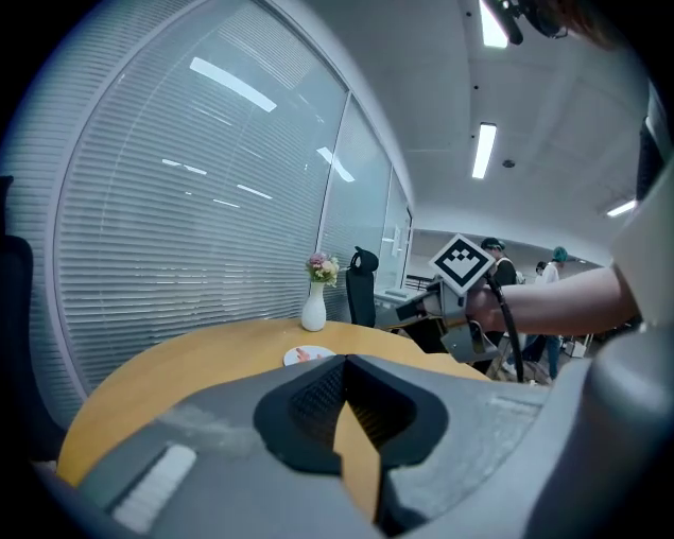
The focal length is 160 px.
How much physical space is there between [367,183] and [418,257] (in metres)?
3.591

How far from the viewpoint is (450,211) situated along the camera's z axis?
3021 mm

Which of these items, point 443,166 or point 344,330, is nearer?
point 344,330

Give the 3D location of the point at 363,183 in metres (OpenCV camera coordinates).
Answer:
(0.227, -0.749, 1.275)

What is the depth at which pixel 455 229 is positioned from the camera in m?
2.938

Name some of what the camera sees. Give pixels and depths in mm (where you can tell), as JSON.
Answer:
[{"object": "plate", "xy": [308, 357]}, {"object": "vase", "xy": [312, 313], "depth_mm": 609}]

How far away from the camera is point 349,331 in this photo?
669 mm

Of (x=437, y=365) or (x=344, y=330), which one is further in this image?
(x=344, y=330)

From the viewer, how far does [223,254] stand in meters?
0.522

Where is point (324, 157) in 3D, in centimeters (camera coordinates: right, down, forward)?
(-7.9, -67.9, 85.4)

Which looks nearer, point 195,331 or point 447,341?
point 447,341

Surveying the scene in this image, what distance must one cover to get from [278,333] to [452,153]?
387.3 centimetres

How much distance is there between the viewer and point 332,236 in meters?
1.042

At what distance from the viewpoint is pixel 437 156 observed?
8.268 feet

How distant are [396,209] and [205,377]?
249.0cm

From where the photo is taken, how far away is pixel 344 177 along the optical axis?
1.046 metres

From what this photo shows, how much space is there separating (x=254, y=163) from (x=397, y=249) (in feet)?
7.681

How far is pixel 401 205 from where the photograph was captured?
241.1cm
